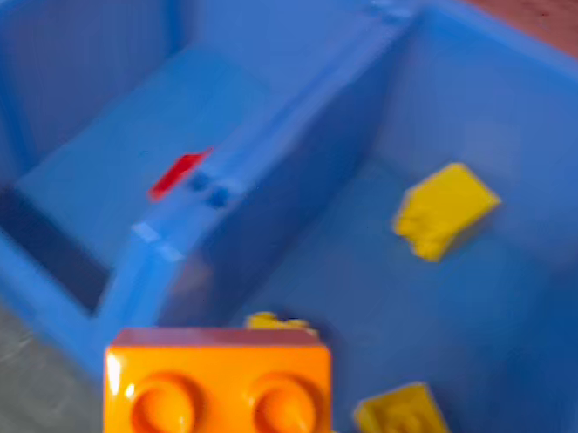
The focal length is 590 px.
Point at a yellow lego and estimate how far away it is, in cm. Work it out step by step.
Pixel: (450, 199)
Edge pixels: (408, 240), (475, 176)
Apparent size = sqrt((475 - 408)**2 + (240 - 176)**2) = 93 px
Real size ~ 5.0 cm
Depth = focal length * real size / apparent size = 590 * 5.0 / 93 = 31.7 cm
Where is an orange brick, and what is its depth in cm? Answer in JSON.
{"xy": [217, 399], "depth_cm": 7.9}
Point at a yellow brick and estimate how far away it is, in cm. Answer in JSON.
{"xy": [403, 425], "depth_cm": 27.0}
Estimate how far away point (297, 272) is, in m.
0.334
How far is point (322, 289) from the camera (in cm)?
33.0
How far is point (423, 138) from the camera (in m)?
0.350
